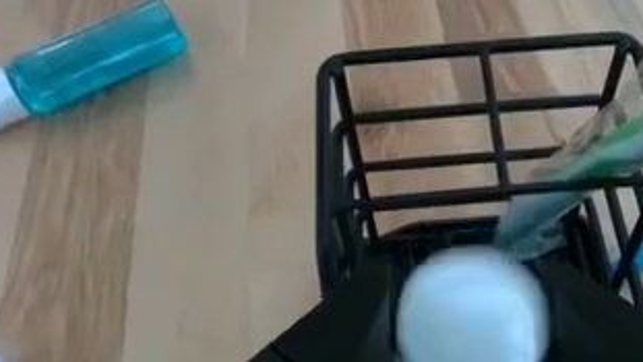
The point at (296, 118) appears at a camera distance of 11 in.
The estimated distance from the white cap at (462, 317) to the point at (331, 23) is 9 in.
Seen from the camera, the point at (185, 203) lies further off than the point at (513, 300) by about 7 in.
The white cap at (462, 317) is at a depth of 4 in.
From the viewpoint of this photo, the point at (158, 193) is 11 in away.
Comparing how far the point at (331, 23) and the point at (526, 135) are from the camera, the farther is the point at (331, 23).
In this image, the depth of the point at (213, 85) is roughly 12 in.
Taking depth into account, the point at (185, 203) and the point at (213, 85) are 2 in apart.
